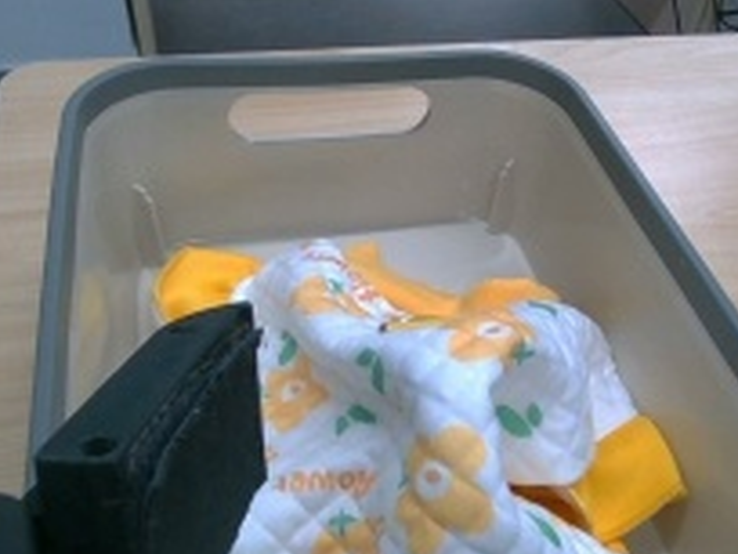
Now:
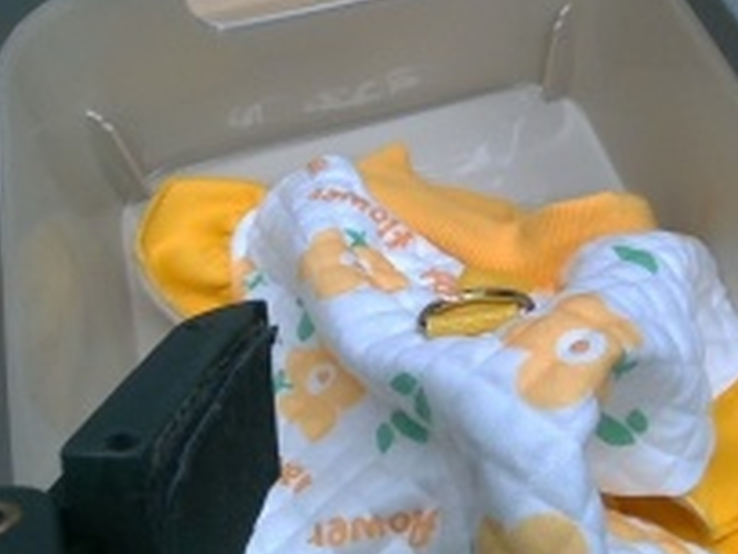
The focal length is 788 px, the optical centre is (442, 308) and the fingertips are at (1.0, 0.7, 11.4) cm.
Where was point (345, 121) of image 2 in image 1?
[332, 229]
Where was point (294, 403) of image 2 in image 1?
[270, 408]
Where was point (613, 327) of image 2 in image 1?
[517, 325]
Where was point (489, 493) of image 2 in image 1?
[420, 419]
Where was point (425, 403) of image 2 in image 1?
[380, 370]
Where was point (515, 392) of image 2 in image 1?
[445, 352]
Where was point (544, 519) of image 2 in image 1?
[458, 429]
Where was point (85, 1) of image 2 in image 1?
[157, 103]
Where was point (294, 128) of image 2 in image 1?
[291, 229]
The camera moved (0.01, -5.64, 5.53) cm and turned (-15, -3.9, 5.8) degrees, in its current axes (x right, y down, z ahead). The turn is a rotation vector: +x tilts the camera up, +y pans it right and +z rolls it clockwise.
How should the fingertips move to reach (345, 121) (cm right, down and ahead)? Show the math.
Same point in image 1: (332, 229)
Lens distortion: small
With the camera's turn undone = (332, 229) rotated by (15, 3.9, -5.8) degrees = (363, 21)
Shift in y = 21 - 121 = -100 px
Pixels from centre = 21 - 308 = -287 px
Depth = (focal length × move down - pixels from centre × move ahead) / shift = (788 × (-5.64) - (-287) × 5.53) / (-100) = (-4444.32 - (-1587.11)) / (-100) = -2857.21 / (-100) = 28.6 cm
Right of the camera = (x - centre x) × depth / focal length = (345 - 442) × 28.6 / 788 = -3.5 cm
Down from the camera = (y - centre y) × depth / focal length = (121 - 308) × 28.6 / 788 = -6.8 cm
Offset = (right, down, depth) - fingertips = (-3.5, -6.8, 28.6) - (1.0, 0.7, 11.4) = (-4.5, -7.5, 17.2) cm
If I closed now, would that point be between the fingertips? no
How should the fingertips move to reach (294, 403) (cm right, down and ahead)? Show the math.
Same point in image 1: (270, 408)
Lens distortion: small
With the camera's turn undone = (270, 408) rotated by (15, 3.9, -5.8) degrees = (326, 215)
Shift in y = 215 - 403 = -188 px
Pixels from centre = 215 - 308 = -93 px
Depth = (focal length × move down - pixels from centre × move ahead) / shift = (788 × (-5.64) - (-93) × 5.53) / (-188) = (-4444.32 - (-514.29)) / (-188) = -3930.03 / (-188) = 20.9 cm
Right of the camera = (x - centre x) × depth / focal length = (294 - 442) × 20.9 / 788 = -3.9 cm
Down from the camera = (y - centre y) × depth / focal length = (403 - 308) × 20.9 / 788 = 2.5 cm
Offset = (right, down, depth) - fingertips = (-3.9, 2.5, 20.9) - (1.0, 0.7, 11.4) = (-4.9, 1.8, 9.5) cm
If I closed now, would that point be between the fingertips? no
